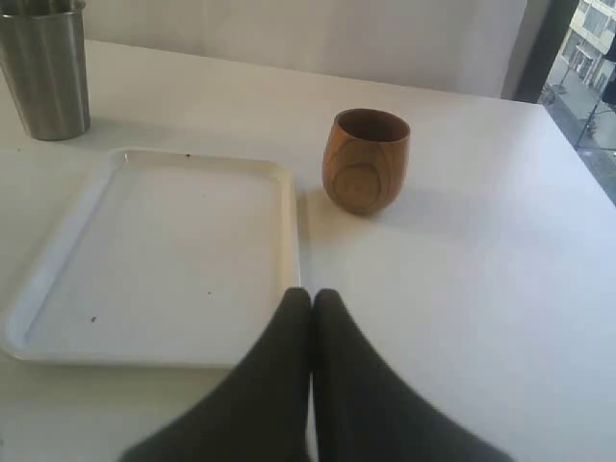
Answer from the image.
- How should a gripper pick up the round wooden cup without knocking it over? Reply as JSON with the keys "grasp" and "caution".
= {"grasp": "close the fingers gently around opposite sides of the body", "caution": "approach slowly and keep it upright in case something is inside"}
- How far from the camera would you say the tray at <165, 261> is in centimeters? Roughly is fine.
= 36
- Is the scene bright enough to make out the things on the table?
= Yes, the table is brightly lit and the things on it are easy to make out.
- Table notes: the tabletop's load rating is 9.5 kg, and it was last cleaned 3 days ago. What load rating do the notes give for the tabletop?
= 9.5 kg
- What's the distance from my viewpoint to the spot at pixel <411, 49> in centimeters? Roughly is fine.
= 70
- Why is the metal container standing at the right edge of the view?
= It isn't on the right; the metal container is in the upper left corner.
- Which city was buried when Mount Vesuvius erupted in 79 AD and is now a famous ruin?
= Pompeii was buried by that eruption, along with nearby towns such as Herculaneum.
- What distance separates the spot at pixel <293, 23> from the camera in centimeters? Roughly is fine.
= 69
